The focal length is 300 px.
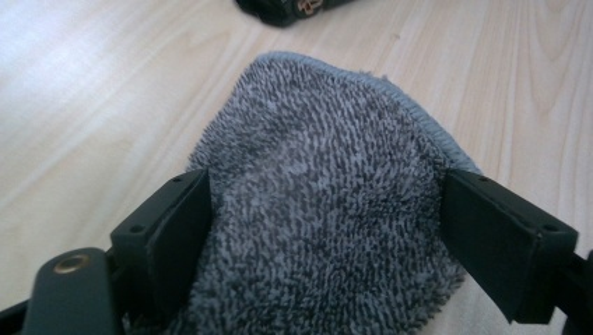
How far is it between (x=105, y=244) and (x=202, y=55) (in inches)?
4.19

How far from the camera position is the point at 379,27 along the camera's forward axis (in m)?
0.18

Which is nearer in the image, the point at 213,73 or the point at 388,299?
the point at 388,299

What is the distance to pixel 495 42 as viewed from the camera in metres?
0.17

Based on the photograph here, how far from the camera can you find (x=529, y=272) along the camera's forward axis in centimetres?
6.1

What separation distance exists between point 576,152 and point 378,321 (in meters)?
0.13

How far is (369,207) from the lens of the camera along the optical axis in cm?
9.6

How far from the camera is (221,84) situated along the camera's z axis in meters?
0.16

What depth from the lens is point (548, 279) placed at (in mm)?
61

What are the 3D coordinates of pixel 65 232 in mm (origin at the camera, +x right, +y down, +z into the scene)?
(-93, 26, 121)

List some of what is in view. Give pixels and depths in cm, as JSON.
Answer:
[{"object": "grey terry cloth", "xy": [315, 203], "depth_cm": 9.5}]

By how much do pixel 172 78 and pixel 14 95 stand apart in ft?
0.26

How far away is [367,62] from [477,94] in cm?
5.8

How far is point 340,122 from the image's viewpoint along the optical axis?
0.365 ft

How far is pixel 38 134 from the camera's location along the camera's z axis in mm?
142

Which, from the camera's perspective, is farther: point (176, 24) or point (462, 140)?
point (176, 24)

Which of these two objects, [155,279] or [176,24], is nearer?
[155,279]

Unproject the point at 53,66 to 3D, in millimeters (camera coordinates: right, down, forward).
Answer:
(-131, -55, 162)
